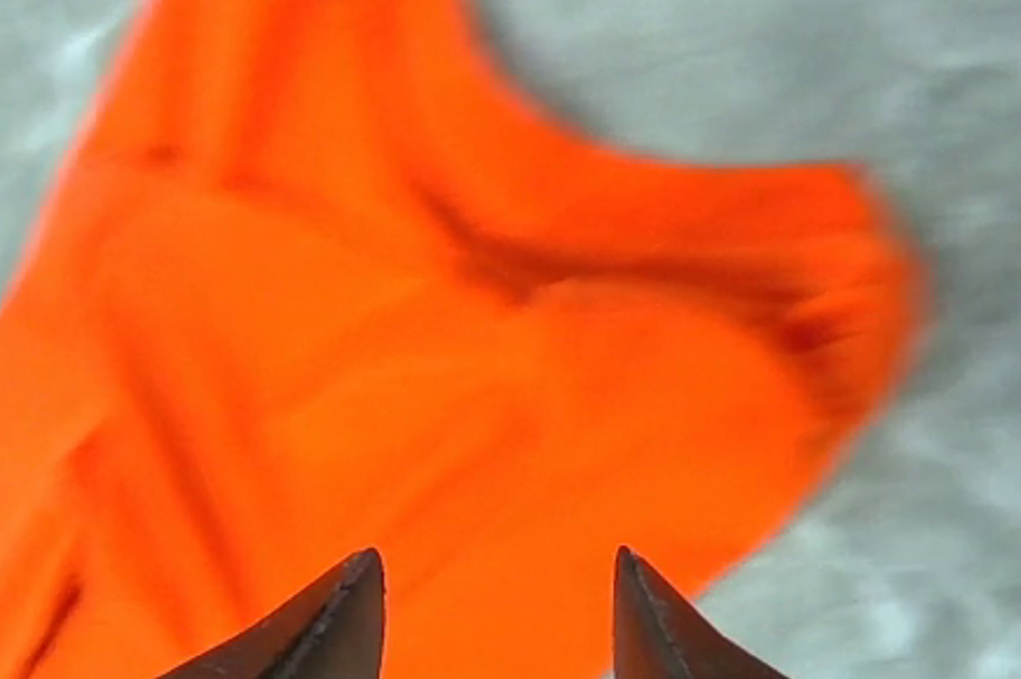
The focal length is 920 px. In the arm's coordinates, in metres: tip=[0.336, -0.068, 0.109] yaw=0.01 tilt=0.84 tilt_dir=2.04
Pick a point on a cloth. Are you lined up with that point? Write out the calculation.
Cloth: at (333, 305)
Where the gripper would land, going straight down: (673, 491)
Offset right in the image: about -0.100 m
Offset up in the image: about 0.047 m
Image right, in the arm's axes = (cos(yaw), sin(yaw)) = (cos(0.01), sin(0.01)) = (1.000, 0.010)
Image up, in the arm's axes = (-sin(yaw), cos(yaw)) = (-0.010, 1.000)
Move = offset right * image right + offset up * image up = -0.100 * (1.000, 0.010) + 0.047 * (-0.010, 1.000) = (-0.100, 0.046) m
Goal = tip + move = (0.336, -0.068) + (-0.100, 0.046) = (0.236, -0.022) m
Length of the move = sqrt((-0.100)^2 + 0.046^2) = 0.110 m
Lined up (within 0.02 m)? 0.110 >= 0.02, so no
